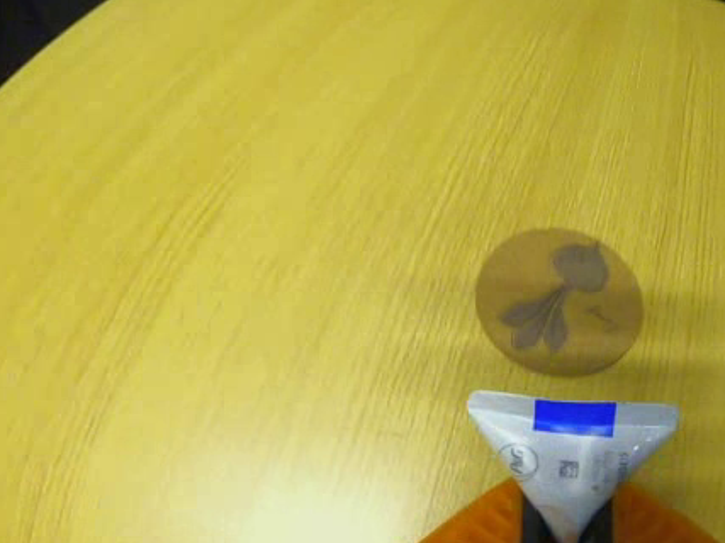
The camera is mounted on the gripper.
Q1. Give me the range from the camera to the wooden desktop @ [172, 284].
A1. It's 273 mm away.

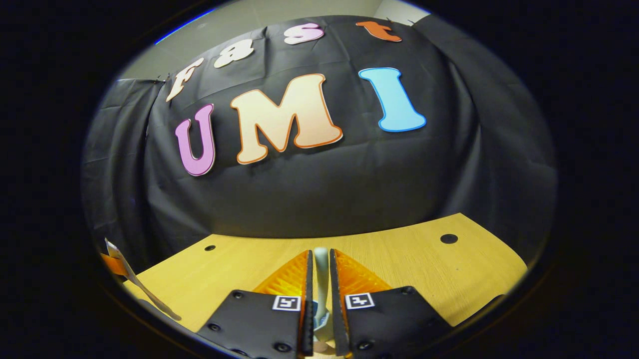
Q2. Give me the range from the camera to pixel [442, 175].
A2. It's 444 mm away.

